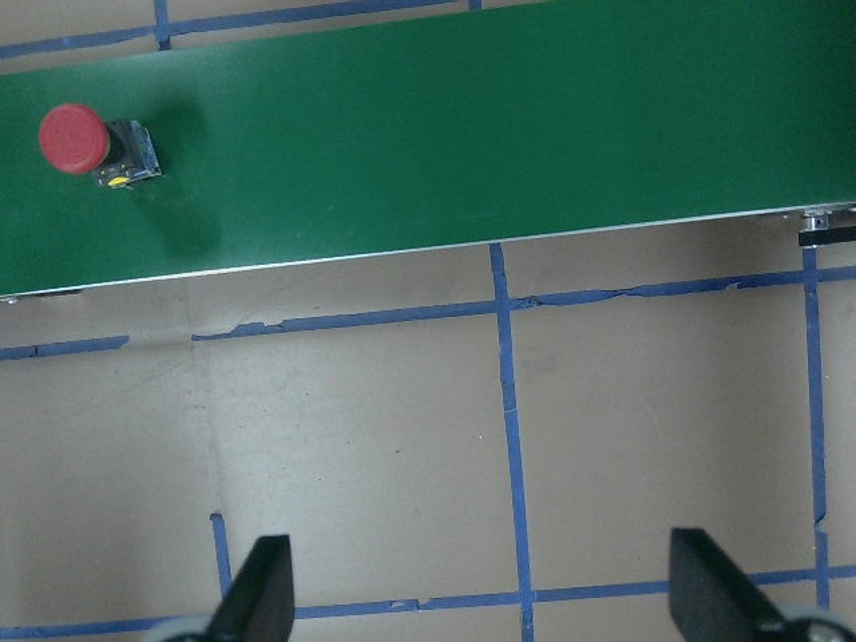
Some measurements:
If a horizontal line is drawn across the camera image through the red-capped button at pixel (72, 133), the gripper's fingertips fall below it.
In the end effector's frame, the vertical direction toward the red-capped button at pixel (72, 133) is up.
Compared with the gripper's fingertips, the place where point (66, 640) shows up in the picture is lower.
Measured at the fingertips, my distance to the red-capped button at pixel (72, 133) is 33.7 centimetres.
